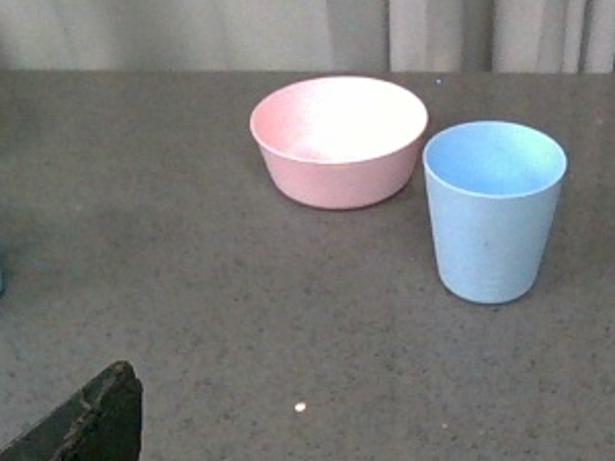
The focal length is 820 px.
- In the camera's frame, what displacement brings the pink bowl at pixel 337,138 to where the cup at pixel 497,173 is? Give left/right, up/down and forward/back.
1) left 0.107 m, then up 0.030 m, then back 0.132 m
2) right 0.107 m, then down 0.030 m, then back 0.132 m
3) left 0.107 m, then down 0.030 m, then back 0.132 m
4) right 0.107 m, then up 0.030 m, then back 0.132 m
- 2)
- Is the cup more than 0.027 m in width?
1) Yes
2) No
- 1)
